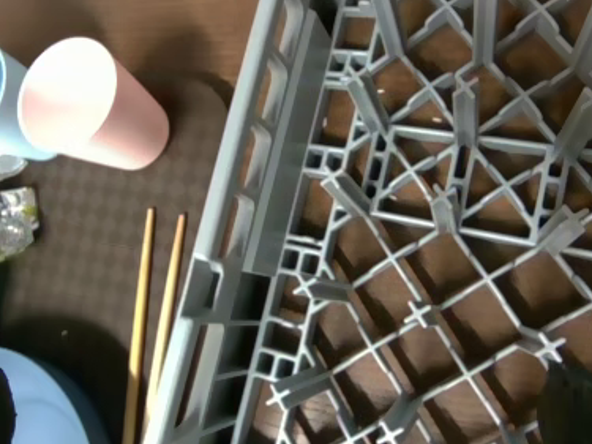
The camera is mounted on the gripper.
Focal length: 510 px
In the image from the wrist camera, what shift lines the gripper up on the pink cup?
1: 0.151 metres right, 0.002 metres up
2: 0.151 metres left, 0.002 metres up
2
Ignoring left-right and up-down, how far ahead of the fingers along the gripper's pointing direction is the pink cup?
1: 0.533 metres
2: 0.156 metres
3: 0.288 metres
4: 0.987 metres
3
